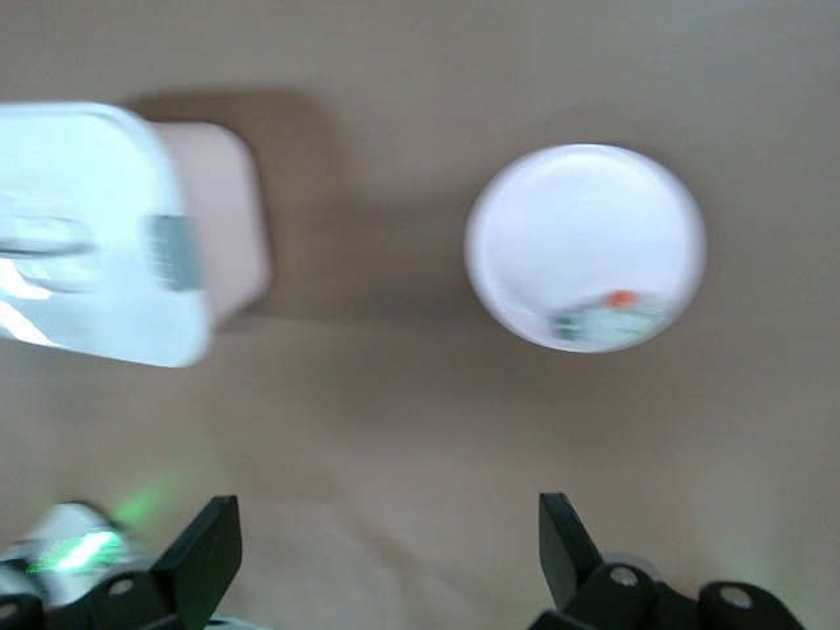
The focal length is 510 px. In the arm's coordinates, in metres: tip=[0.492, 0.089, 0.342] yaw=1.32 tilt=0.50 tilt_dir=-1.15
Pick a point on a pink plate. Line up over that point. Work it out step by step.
Pink plate: at (579, 223)
Going straight down, the gripper lands at: (554, 239)
Gap right in the picture ≈ 0.020 m
Gap up in the picture ≈ 0.016 m
Picture right, in the arm's axes = (cos(yaw), sin(yaw)) = (cos(1.32), sin(1.32)) = (0.248, 0.969)
Picture up, in the arm's axes = (-sin(yaw), cos(yaw)) = (-0.969, 0.248)
Move = gap right * picture right + gap up * picture up = 0.020 * (0.248, 0.969) + 0.016 * (-0.969, 0.248) = (-0.011, 0.023) m
Goal = tip + move = (0.492, 0.089) + (-0.011, 0.023) = (0.481, 0.112) m
Length of the move = sqrt((-0.011)^2 + 0.023^2) = 0.025 m
Lined up already (within 0.02 m)? 0.025 >= 0.02, so no
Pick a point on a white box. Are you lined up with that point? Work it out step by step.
White box: at (80, 261)
Going straight down, the gripper lands at: (554, 239)
Gap right in the picture ≈ -0.402 m
Gap up in the picture ≈ -0.017 m
Picture right, in the arm's axes = (cos(yaw), sin(yaw)) = (cos(1.32), sin(1.32)) = (0.248, 0.969)
Picture up, in the arm's axes = (-sin(yaw), cos(yaw)) = (-0.969, 0.248)
Move = gap right * picture right + gap up * picture up = -0.402 * (0.248, 0.969) + (-0.017) * (-0.969, 0.248) = (-0.083, -0.394) m
Goal = tip + move = (0.492, 0.089) + (-0.083, -0.394) = (0.409, -0.305) m
Length of the move = sqrt((-0.083)^2 + (-0.394)^2) = 0.403 m
Lined up (within 0.02 m)? 0.403 >= 0.02, so no
